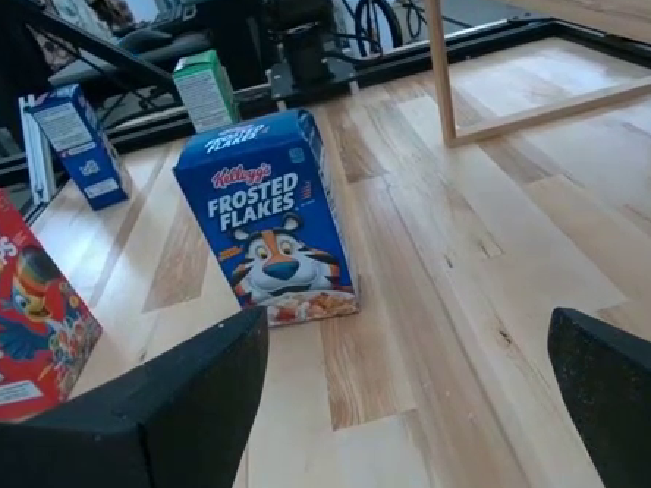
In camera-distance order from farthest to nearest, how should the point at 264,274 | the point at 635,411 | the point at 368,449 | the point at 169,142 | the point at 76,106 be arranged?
the point at 169,142, the point at 76,106, the point at 264,274, the point at 368,449, the point at 635,411

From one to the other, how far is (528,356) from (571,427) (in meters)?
0.044

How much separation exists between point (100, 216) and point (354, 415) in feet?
1.385

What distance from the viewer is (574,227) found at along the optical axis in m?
0.313

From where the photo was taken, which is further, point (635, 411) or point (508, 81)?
point (508, 81)

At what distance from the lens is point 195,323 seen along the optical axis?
345 millimetres

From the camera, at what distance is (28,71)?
2.451ft

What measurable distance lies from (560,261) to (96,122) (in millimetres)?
492

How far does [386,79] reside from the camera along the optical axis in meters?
0.703

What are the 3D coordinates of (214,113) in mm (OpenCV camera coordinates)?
(-114, -136, 509)

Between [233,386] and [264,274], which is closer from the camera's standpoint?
[233,386]

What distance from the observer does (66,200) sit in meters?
0.625

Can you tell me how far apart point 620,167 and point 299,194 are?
267mm

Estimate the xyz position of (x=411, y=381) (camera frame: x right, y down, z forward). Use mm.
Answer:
(45, 72, 248)

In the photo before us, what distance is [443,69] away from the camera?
42.8cm

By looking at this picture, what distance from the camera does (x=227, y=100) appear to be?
52.6 centimetres

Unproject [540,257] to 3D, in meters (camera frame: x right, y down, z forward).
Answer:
(0.140, 0.009, 0.299)

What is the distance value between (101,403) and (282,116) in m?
0.225

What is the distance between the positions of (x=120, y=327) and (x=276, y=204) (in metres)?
0.177

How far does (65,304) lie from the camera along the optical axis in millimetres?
334

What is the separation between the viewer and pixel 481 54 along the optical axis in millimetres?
696

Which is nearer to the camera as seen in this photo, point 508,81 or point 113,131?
point 508,81

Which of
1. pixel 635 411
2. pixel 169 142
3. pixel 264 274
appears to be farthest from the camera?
pixel 169 142
